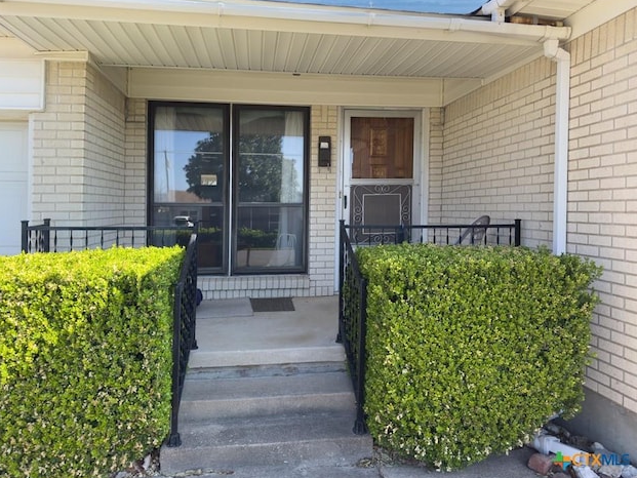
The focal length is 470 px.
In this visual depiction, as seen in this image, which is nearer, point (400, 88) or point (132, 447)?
point (132, 447)

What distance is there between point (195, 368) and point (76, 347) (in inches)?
43.6

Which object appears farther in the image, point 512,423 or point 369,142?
point 369,142

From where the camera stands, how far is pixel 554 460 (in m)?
2.73

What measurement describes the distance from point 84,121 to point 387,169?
325 centimetres

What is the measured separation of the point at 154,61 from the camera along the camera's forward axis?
401cm

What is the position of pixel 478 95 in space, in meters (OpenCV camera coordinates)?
(1.58, -1.41, 4.64)

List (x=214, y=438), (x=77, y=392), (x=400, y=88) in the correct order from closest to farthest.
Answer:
(x=77, y=392) → (x=214, y=438) → (x=400, y=88)

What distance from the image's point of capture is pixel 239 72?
503 cm

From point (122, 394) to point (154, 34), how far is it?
2489mm

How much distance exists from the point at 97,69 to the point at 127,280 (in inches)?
102

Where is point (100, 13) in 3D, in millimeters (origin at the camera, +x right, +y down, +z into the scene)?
(-1438, -1482, 3090)

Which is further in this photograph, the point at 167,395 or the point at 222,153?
the point at 222,153

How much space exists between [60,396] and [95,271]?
641mm

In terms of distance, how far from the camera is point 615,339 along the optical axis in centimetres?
284

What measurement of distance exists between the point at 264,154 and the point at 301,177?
506mm

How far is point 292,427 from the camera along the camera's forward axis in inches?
115

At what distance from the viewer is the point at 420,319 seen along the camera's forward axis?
2568 millimetres

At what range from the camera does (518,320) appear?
2643 millimetres

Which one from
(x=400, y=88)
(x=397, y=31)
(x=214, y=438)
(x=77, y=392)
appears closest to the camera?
(x=77, y=392)

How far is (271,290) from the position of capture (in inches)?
210

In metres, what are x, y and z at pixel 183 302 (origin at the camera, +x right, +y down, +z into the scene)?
(-0.88, 0.41, 3.04)

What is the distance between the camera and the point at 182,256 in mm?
3267
